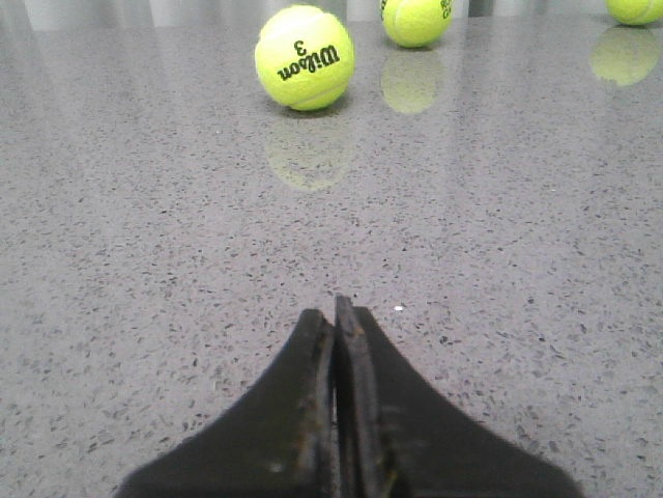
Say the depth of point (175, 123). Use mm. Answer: It's roughly 356 millimeters from the lens.
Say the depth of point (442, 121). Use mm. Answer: It's roughly 344 millimeters from the lens.
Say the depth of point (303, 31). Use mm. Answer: It's roughly 329 millimeters from the lens.
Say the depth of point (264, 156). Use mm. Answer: It's roughly 309 millimeters from the lens.
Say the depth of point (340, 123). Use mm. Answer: It's roughly 346 millimeters from the lens.
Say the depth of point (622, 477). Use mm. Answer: It's roughly 137 millimeters from the lens.
